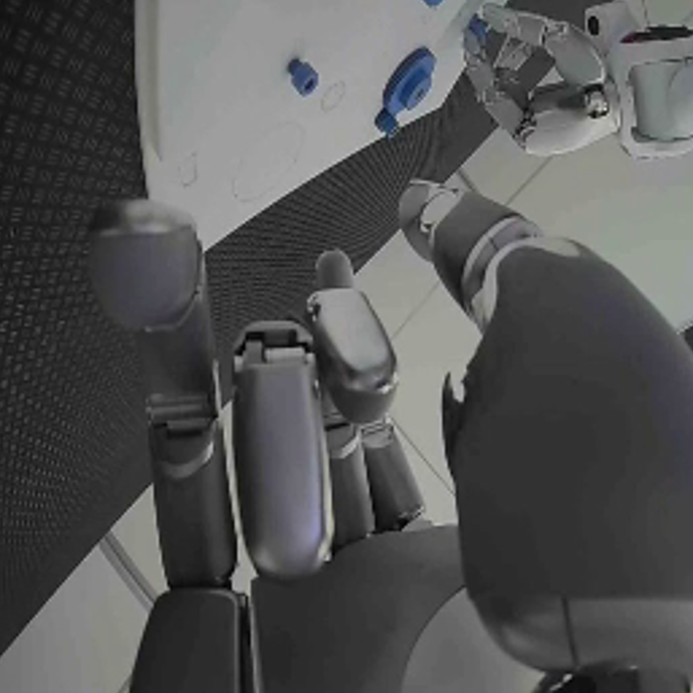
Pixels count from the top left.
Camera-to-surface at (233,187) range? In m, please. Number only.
0.244
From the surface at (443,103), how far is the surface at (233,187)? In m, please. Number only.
0.412
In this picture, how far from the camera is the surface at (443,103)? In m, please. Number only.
0.508
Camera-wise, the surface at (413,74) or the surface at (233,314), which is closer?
surface at (413,74)
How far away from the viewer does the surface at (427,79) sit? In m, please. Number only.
0.314
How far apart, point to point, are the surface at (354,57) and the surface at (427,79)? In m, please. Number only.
0.126
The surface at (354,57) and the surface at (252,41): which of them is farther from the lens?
surface at (354,57)
